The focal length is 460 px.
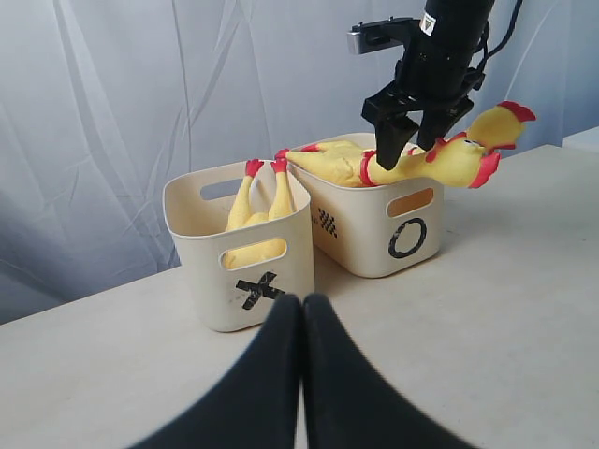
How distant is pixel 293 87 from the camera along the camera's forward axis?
87.8 centimetres

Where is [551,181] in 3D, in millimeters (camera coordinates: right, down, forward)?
(474, -42, 871)

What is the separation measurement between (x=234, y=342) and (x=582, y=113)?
1069 millimetres

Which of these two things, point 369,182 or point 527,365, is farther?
point 369,182

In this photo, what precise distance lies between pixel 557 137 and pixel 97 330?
1120 mm

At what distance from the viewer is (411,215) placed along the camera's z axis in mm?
620

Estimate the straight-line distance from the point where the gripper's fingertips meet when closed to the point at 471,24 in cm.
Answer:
37.6

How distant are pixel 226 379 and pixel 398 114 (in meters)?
0.441

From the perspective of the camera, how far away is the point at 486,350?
1.634ft

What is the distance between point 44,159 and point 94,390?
0.422 metres

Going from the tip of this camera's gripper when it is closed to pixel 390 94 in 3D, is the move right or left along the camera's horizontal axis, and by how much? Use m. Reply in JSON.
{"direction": "right", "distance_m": 0.093}

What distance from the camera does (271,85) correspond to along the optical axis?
0.857 m

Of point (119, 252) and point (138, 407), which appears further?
point (119, 252)

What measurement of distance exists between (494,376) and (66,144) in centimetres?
70.5

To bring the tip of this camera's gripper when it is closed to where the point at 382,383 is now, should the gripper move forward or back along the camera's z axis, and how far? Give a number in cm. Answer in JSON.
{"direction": "back", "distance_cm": 4.2}

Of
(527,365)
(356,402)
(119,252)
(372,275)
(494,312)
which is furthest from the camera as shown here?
(119,252)

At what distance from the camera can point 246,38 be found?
805 millimetres

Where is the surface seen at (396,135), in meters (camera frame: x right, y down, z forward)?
(0.105, -0.073, 0.493)

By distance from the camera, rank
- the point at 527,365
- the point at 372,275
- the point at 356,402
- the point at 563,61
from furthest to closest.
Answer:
the point at 563,61
the point at 372,275
the point at 527,365
the point at 356,402

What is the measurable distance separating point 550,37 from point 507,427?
36.68 inches

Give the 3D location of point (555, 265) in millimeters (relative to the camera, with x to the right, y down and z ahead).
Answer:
(346, 83, 626)

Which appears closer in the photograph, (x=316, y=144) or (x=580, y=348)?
(x=580, y=348)

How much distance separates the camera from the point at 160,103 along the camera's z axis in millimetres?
787

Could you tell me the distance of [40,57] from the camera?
0.706 meters

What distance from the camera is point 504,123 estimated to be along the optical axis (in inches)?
19.04

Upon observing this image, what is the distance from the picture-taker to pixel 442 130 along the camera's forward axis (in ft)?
1.667

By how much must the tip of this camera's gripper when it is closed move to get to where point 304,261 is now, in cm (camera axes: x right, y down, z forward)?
(0.6, 4.0, 45.3)
